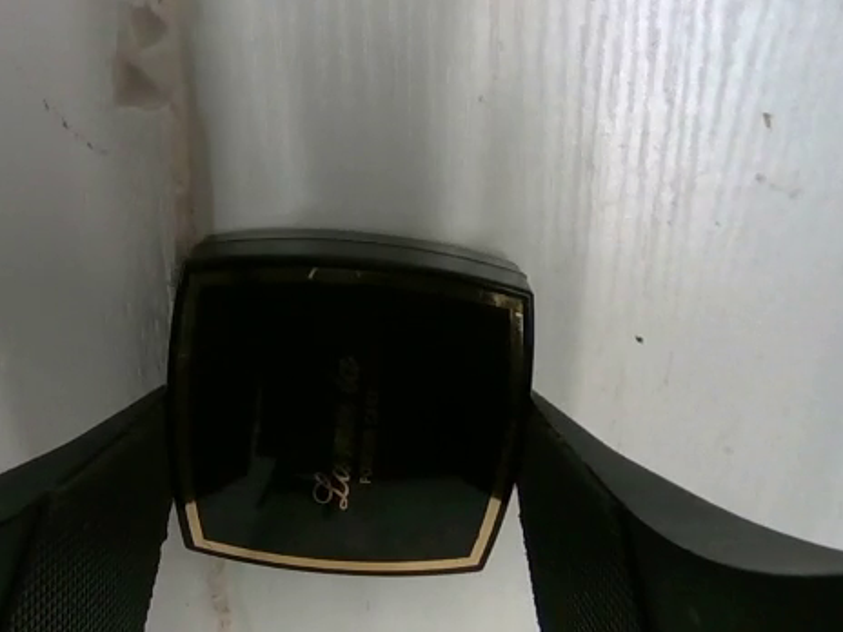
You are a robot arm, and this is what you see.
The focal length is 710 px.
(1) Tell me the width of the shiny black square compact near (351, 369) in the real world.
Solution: Approximately 66 mm
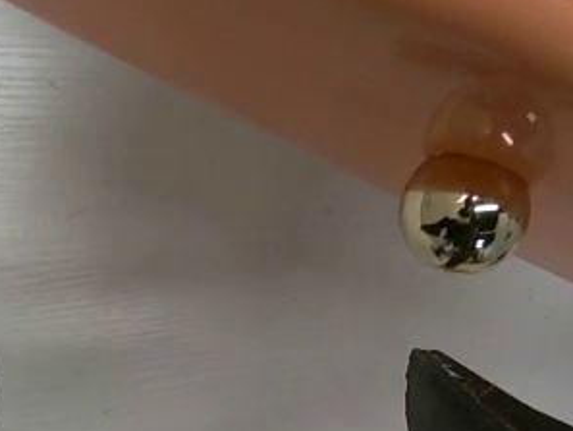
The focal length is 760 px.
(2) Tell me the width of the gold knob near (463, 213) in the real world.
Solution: Approximately 22 mm
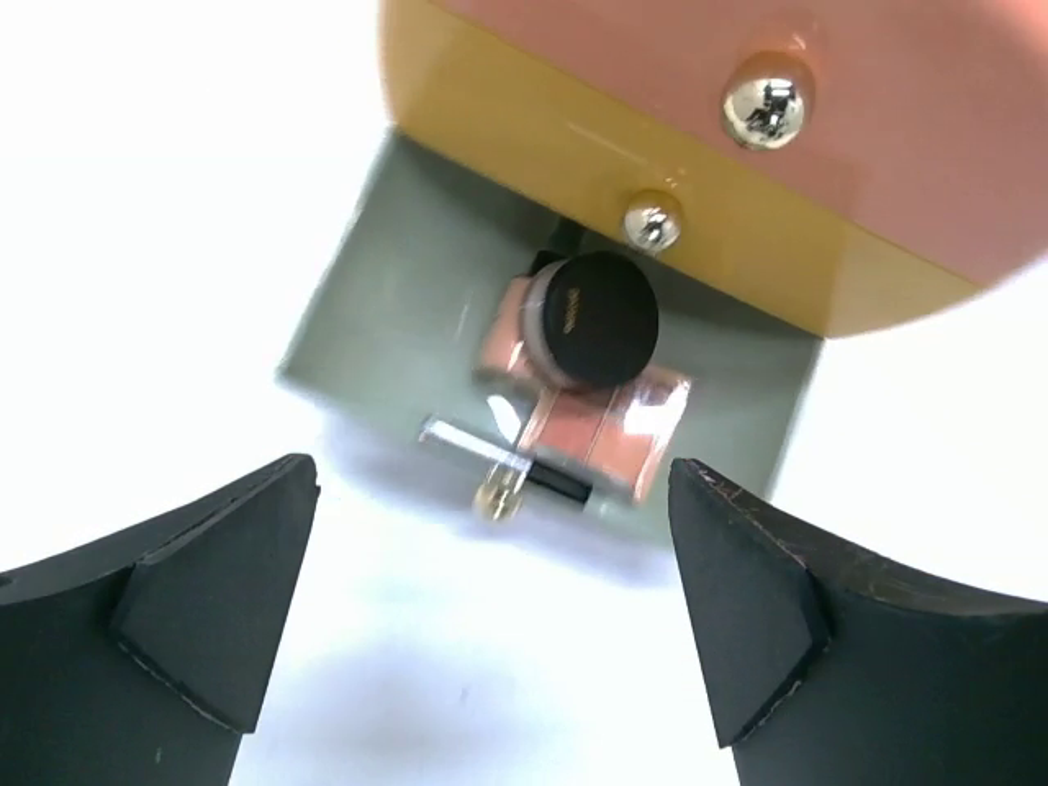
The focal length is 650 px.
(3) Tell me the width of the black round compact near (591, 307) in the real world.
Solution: Approximately 65 mm
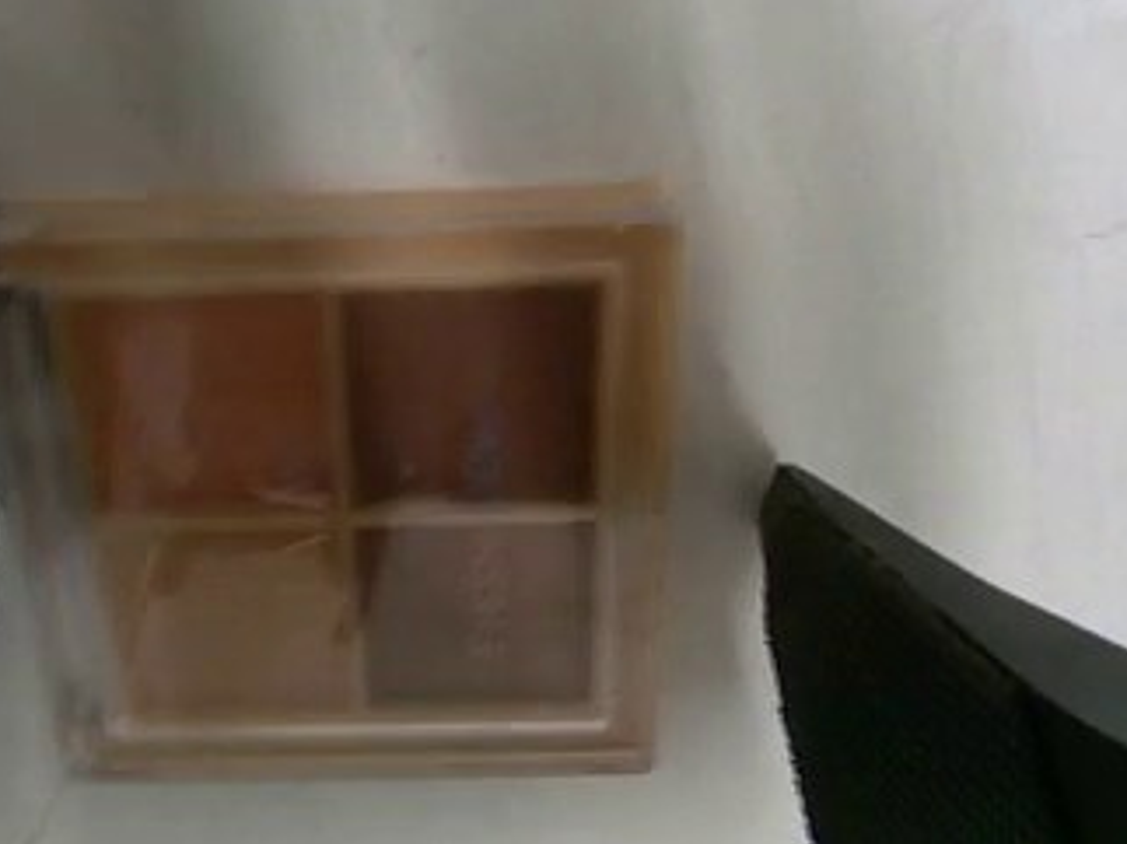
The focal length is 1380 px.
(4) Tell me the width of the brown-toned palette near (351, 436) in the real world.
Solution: Approximately 65 mm
